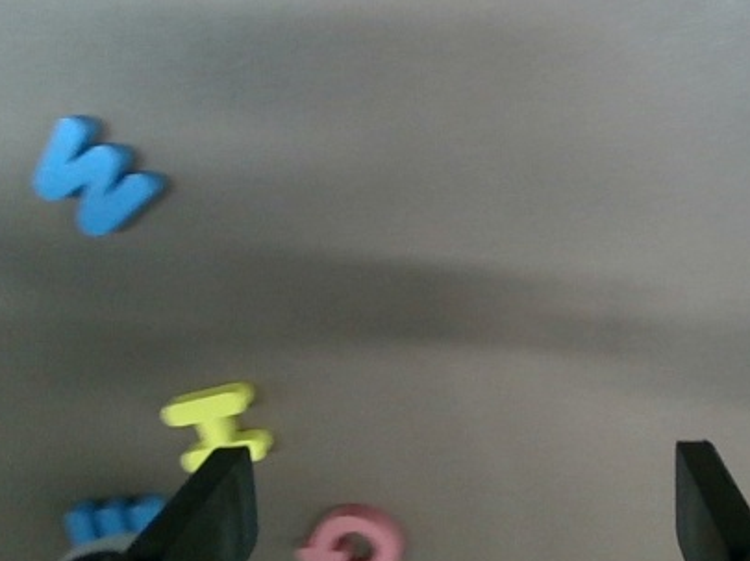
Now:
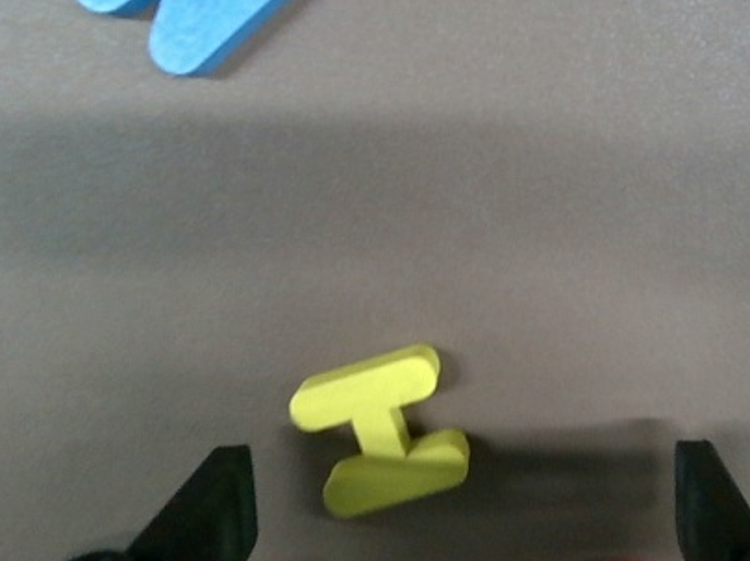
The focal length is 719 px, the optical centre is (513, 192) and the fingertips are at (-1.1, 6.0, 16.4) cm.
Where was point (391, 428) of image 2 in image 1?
[221, 428]
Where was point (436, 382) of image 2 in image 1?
[252, 402]
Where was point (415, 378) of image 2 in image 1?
[234, 403]
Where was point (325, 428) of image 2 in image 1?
[180, 426]
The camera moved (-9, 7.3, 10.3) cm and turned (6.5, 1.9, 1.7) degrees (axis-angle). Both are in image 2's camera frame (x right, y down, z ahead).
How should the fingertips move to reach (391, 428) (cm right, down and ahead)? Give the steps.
Same point in image 1: (221, 428)
Lens distortion: small
Without the rotation = (221, 428) rotated by (-6.5, -1.9, -1.7) degrees = (187, 536)
Disparity in x = 187 - 391 = -204 px
Pixels from centre = 187 - 513 = -326 px
Depth = (focal length * move right - pixels from centre * move ahead) / disparity = (719 * (-9) - (-326) * 10.3) / (-204) = (-6471 - (-3357.8)) / (-204) = -3113.2 / (-204) = 15.3 cm
Right of the camera = (x - centre x) * depth / focal length = (391 - 513) * 15.3 / 719 = -2.6 cm
Down from the camera = (y - centre y) * depth / focal length = (428 - 192) * 15.3 / 719 = 5.0 cm
Offset = (right, down, depth) - fingertips = (-2.6, 5.0, 15.3) - (-1.1, 6.0, 16.4) = (-1.5, -1.0, -1.1) cm
Between the fingers? maybe
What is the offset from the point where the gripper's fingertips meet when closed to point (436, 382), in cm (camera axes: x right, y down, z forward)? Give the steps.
Same point in image 1: (252, 402)
Lens distortion: small
Without the rotation = (252, 402) rotated by (-6.5, -1.9, -1.7) degrees = (221, 506)
Disparity in x = 221 - 436 = -215 px
Pixels from centre = 221 - 513 = -292 px
Depth = (focal length * move right - pixels from centre * move ahead) / disparity = (719 * (-9) - (-292) * 10.3) / (-215) = (-6471 - (-3007.6)) / (-215) = -3463.4 / (-215) = 16.1 cm
Right of the camera = (x - centre x) * depth / focal length = (436 - 513) * 16.1 / 719 = -1.7 cm
Down from the camera = (y - centre y) * depth / focal length = (382 - 192) * 16.1 / 719 = 4.3 cm
Offset = (right, down, depth) - fingertips = (-1.7, 4.3, 16.1) - (-1.1, 6.0, 16.4) = (-0.6, -1.7, -0.3) cm
Between the fingers? maybe
